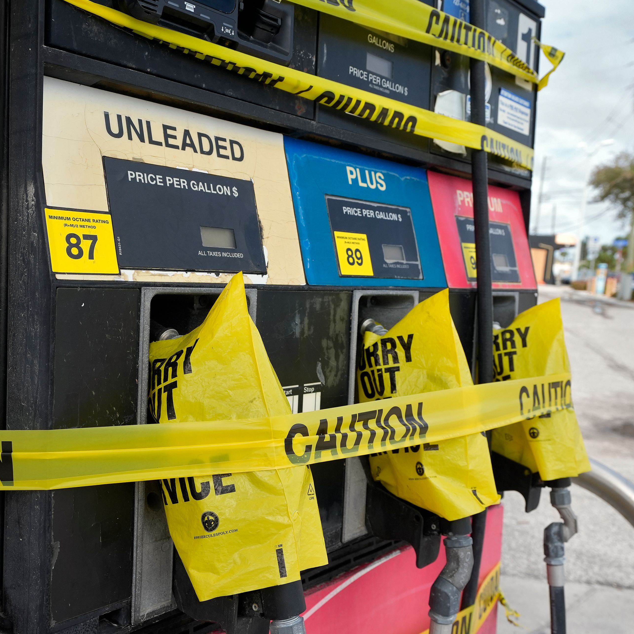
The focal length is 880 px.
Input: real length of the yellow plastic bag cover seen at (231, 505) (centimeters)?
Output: 30.6
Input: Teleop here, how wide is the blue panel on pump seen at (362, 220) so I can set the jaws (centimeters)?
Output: 29.6
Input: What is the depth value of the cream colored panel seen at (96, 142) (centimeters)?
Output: 92.6
